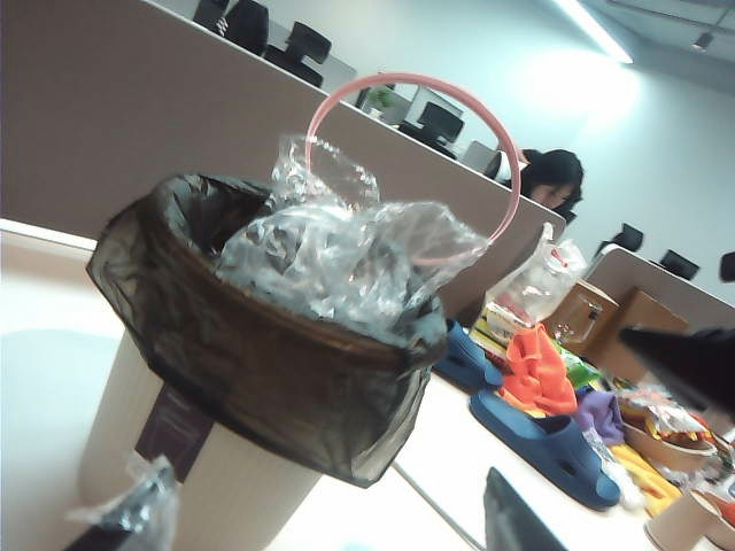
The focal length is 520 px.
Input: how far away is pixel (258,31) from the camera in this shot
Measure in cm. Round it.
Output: 285cm
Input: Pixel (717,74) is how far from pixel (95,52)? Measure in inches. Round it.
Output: 219in
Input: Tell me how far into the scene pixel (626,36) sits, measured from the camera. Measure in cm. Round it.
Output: 541cm
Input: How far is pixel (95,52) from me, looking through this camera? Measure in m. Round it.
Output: 0.62m
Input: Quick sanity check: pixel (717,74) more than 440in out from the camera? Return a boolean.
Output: false
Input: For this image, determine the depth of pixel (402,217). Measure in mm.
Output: 381mm
